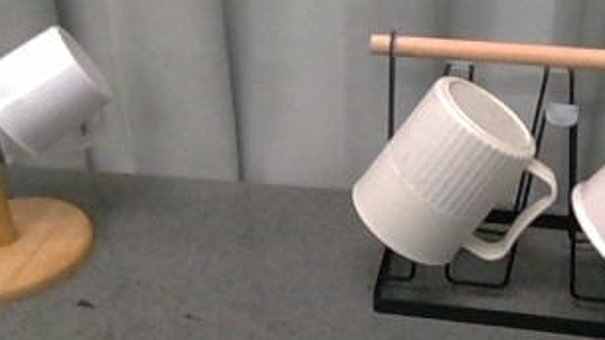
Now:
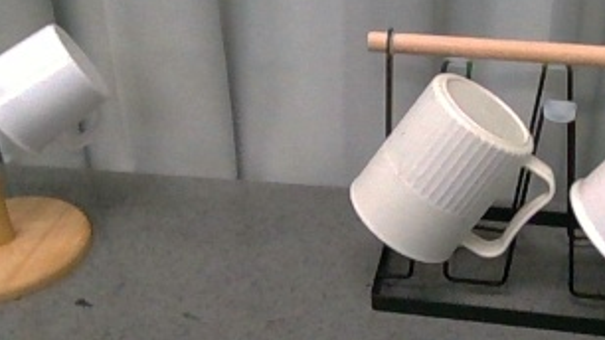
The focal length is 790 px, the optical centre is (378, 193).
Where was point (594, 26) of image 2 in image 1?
[595, 30]
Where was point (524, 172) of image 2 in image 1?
[526, 176]
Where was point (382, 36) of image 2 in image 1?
[385, 39]
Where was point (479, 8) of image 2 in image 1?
[481, 12]
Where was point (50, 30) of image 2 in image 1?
[53, 32]
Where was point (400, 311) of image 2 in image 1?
[402, 313]
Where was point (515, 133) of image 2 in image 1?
[517, 136]
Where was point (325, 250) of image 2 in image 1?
[326, 252]
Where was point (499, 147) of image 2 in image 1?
[501, 150]
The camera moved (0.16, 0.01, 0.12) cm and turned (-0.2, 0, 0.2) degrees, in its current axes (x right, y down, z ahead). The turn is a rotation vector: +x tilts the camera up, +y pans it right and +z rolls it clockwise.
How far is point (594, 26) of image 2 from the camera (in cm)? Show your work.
Same point in image 1: (595, 30)
Lens distortion: small
Corrected for the turn = (595, 30) rotated by (0.2, 0, -0.2) degrees = (595, 26)
Parallax in x = 595 - 594 = 1 px, too small to triangulate
Depth by eye: about 62.5 cm
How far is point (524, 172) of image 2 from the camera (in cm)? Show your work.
Same point in image 1: (526, 176)
Lens distortion: small
Corrected for the turn = (526, 176) rotated by (0.2, 0, -0.2) degrees = (526, 173)
Parallax in x = 526 - 524 = 2 px, too small to triangulate
Depth by eye: about 52.8 cm
